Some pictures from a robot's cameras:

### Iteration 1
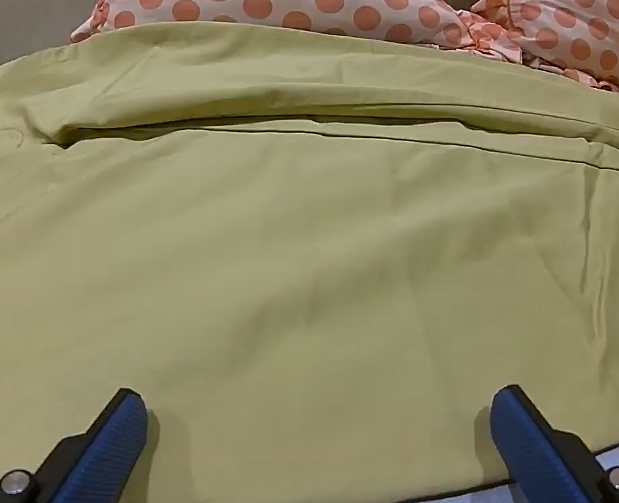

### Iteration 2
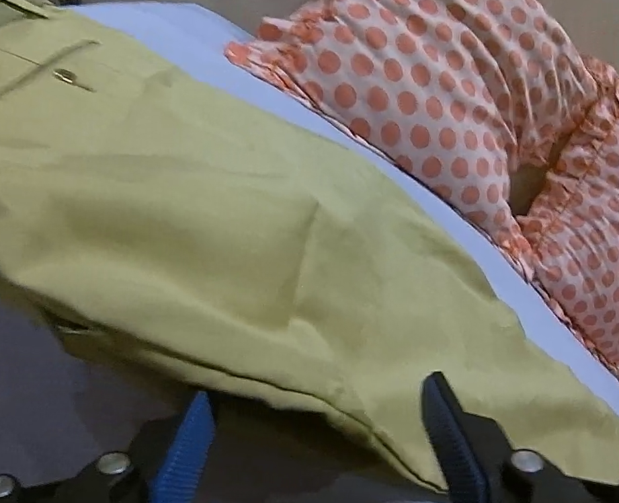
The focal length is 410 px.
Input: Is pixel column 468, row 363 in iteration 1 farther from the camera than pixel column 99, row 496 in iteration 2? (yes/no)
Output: yes
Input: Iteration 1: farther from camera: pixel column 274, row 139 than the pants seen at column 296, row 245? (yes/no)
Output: yes
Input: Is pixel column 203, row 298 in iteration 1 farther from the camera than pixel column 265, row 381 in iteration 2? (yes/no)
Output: yes
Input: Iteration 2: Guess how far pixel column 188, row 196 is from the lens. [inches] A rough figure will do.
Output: approx. 6 inches
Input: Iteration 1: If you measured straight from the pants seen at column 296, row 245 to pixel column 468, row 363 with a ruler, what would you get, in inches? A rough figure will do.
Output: approx. 3 inches
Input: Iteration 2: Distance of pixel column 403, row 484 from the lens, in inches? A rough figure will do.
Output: approx. 6 inches
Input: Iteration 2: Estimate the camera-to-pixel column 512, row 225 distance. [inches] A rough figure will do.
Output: approx. 23 inches
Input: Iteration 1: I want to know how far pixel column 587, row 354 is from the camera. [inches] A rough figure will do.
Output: approx. 5 inches
